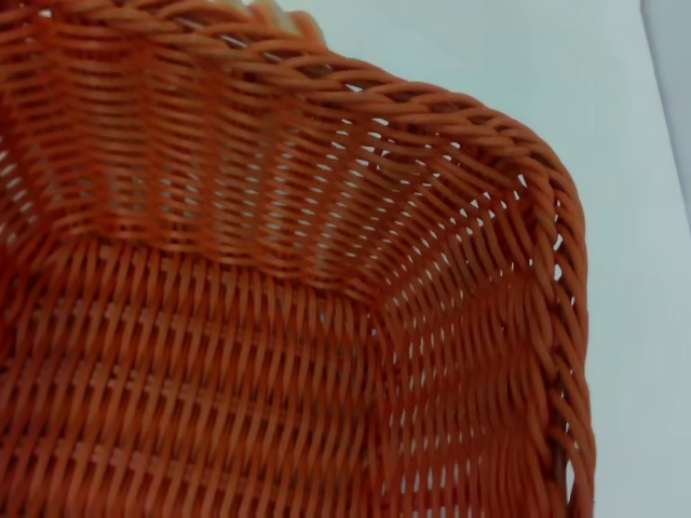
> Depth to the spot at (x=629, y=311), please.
32.7 cm
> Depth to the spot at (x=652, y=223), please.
36.0 cm
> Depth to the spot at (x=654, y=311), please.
33.2 cm
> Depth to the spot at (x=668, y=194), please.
37.5 cm
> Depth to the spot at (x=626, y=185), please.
36.8 cm
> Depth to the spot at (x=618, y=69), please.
41.3 cm
